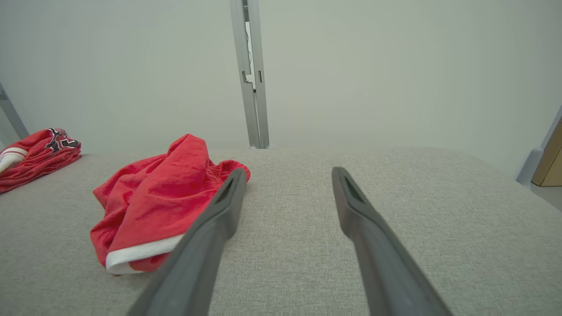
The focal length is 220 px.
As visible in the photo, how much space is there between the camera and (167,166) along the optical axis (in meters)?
0.227

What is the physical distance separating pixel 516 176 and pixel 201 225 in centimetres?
113.3

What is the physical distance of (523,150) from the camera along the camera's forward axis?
2.390ft

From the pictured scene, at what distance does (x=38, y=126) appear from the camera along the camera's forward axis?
855 mm

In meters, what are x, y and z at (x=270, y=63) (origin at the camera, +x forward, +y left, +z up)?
(0.677, 0.036, 0.288)

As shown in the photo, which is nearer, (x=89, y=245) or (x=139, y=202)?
(x=139, y=202)

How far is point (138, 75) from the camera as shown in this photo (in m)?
0.726

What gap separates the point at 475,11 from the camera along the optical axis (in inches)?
22.26

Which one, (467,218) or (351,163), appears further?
(351,163)

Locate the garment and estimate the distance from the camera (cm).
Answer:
(154, 202), 20.2 cm

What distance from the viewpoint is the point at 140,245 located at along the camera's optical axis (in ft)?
0.631

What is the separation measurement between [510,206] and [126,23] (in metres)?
0.998

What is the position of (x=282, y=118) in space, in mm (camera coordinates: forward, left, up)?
(754, -2, 132)

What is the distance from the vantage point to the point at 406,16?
0.590 m

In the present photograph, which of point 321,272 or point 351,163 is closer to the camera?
point 321,272

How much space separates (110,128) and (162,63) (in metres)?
0.363

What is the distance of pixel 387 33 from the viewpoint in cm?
61.2

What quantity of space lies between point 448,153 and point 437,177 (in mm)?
131
